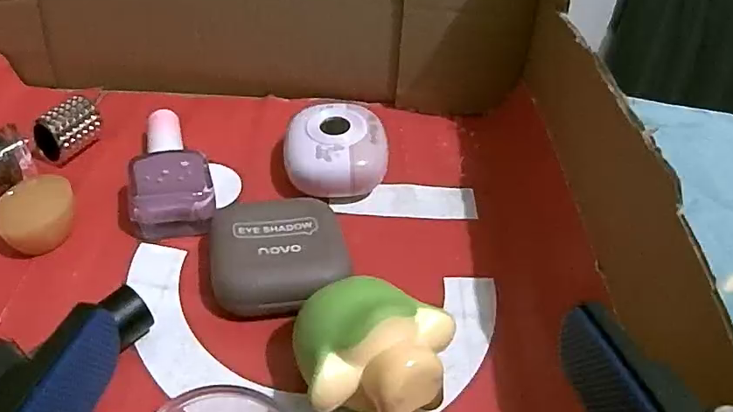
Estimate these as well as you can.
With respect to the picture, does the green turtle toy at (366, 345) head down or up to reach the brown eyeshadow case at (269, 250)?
up
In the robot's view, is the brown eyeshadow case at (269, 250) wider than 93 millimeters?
No.
